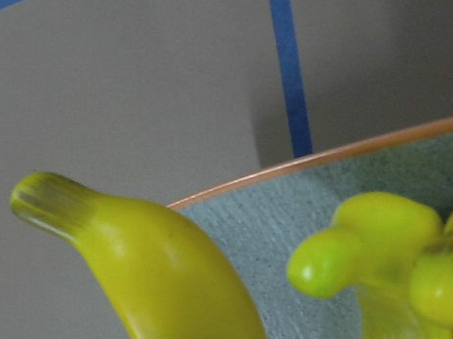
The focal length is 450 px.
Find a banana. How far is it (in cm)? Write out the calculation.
Location: (184, 306)
Edge pixels: (113, 307), (204, 233)
Span in the image = √((204 − 113)² + (307 − 233)²) = 117 px
Physical span ≈ 3.5 cm
Depth = focal length × physical span ÷ span in the image = 450 × 3.5 ÷ 117 = 13.5 cm
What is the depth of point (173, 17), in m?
0.246
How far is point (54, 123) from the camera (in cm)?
31.7
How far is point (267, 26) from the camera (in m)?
0.221
